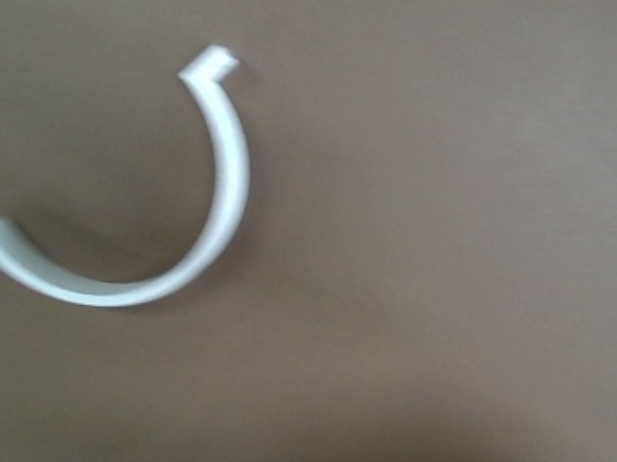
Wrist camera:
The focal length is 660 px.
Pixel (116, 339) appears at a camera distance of 41.4 cm.
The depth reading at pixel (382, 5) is 36.5 cm.
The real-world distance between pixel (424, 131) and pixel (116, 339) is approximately 22.6 cm.
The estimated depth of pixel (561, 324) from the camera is 38.5 cm.
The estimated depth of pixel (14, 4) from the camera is 38.4 cm.
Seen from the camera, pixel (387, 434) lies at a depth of 40.8 cm.
